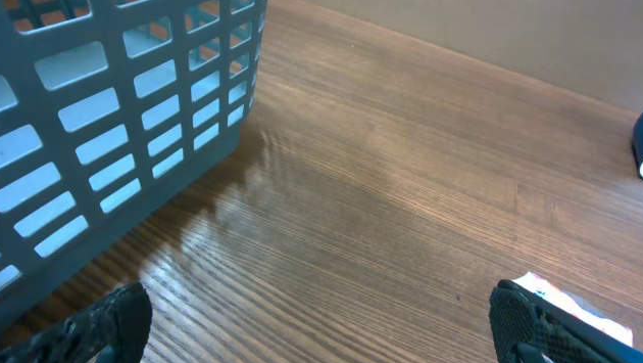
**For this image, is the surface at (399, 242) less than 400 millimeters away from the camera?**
yes

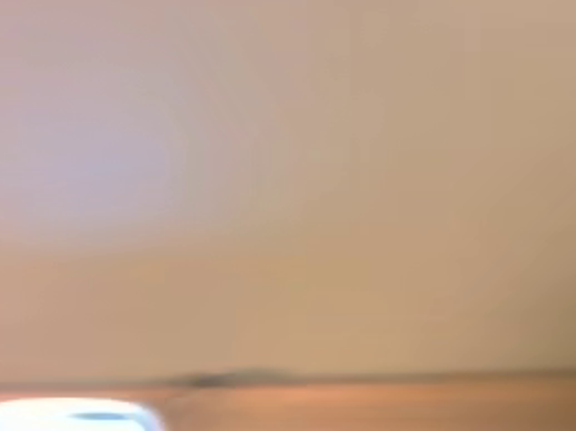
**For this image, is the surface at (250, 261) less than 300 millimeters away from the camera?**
no

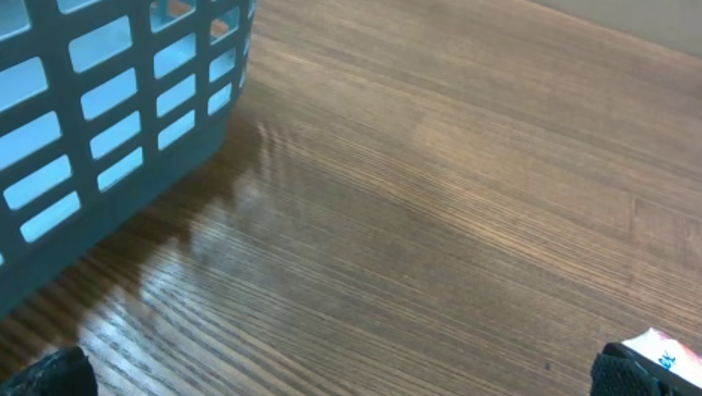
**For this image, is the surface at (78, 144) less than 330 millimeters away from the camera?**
yes

